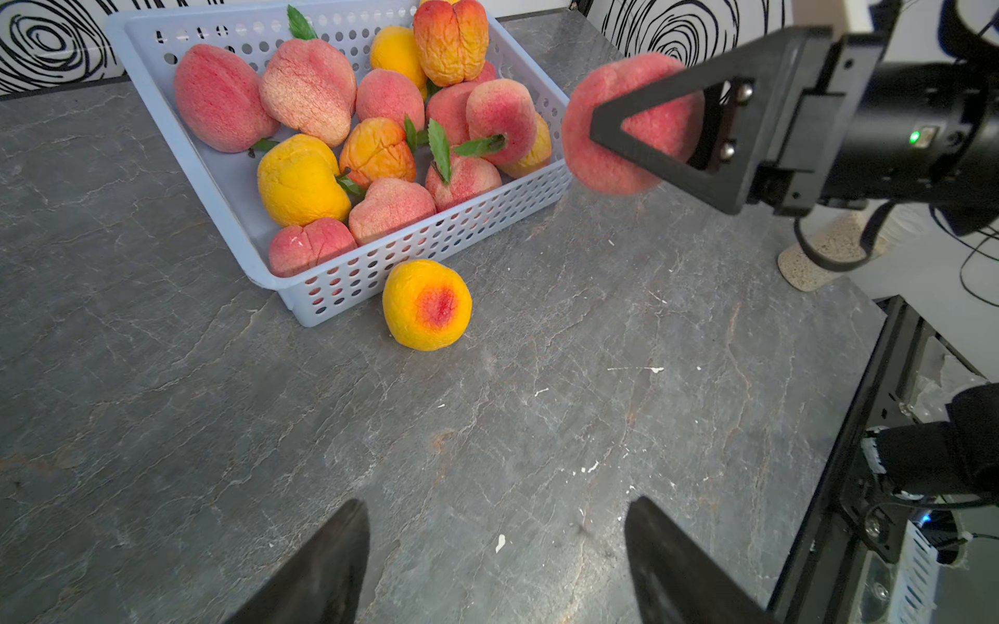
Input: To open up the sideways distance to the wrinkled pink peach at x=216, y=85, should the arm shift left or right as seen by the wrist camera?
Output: Right.
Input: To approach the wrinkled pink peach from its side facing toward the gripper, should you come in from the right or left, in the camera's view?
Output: Right.
